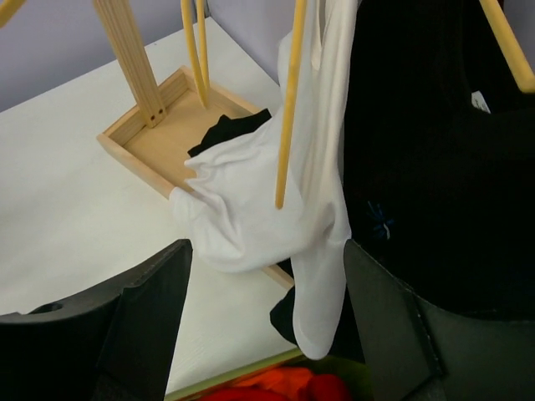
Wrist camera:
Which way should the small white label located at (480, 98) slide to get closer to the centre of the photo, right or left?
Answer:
left
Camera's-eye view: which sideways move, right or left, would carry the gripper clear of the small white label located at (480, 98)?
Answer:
left
